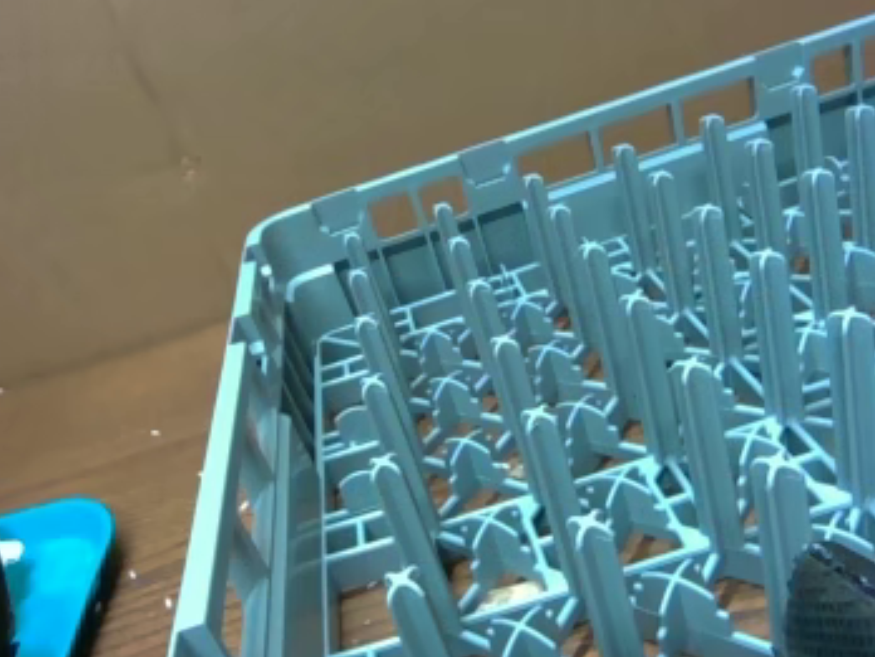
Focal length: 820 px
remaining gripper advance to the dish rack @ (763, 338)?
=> The approach depth from the fingertips to the dish rack @ (763, 338) is about 21.9 cm.
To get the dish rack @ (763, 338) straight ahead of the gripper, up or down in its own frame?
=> In the gripper frame, the vertical direction toward the dish rack @ (763, 338) is down.
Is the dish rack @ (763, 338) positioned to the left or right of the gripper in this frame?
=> Relative to the gripper, the dish rack @ (763, 338) is on the right.
